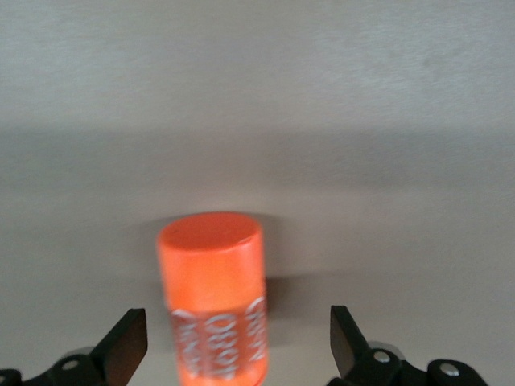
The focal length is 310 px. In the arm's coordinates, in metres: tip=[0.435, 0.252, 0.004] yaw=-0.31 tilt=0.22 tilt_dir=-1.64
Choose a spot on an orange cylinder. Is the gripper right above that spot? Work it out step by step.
Orange cylinder: at (210, 252)
Going straight down, the gripper lands at: (240, 314)
Offset right in the image ≈ -0.010 m
Offset up in the image ≈ 0.049 m
Image right, in the arm's axes = (cos(yaw), sin(yaw)) = (cos(-0.31), sin(-0.31)) = (0.952, -0.305)
Image up, in the arm's axes = (-sin(yaw), cos(yaw)) = (0.305, 0.952)
Move = offset right × image right + offset up × image up = -0.010 × (0.952, -0.305) + 0.049 × (0.305, 0.952) = (0.005, 0.050) m
New position = tip + move = (0.435, 0.252) + (0.005, 0.050) = (0.440, 0.302) m
Length of the move = √(0.005² + 0.050²) = 0.050 m
Lined up (within 0.02 m)? 0.050 ≥ 0.02, so no
